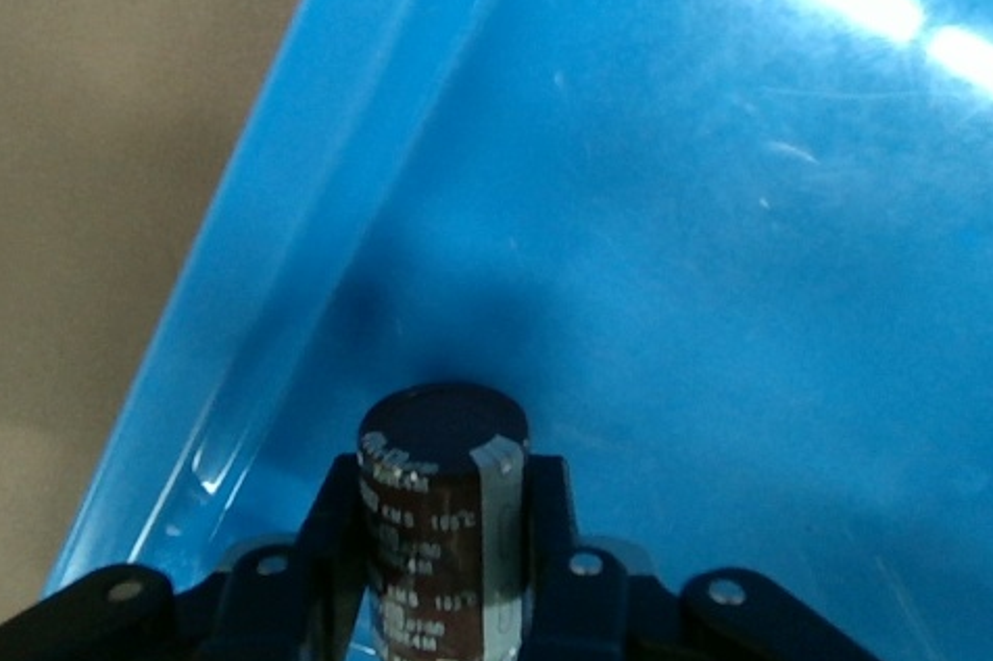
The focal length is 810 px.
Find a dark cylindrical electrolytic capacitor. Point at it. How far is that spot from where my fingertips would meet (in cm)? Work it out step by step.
Where the fingertips would meet: at (448, 531), depth ≈ 16.4 cm
Dark cylindrical electrolytic capacitor: at (443, 447), depth ≈ 13.4 cm
Forward = object depth − fingertip depth = 13.4 − 16.4 = -3.0 cm
Right of the fingertips ≈ 0.1 cm
Down from the fingertips ≈ -2.5 cm
Straight-line distance = √(forward² + right² + down²) = √((-3.0)² + 0.1² + (-2.5)²) = 3.9 cm
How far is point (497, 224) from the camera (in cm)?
14.9
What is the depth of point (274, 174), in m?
0.115
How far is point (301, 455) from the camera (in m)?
0.167
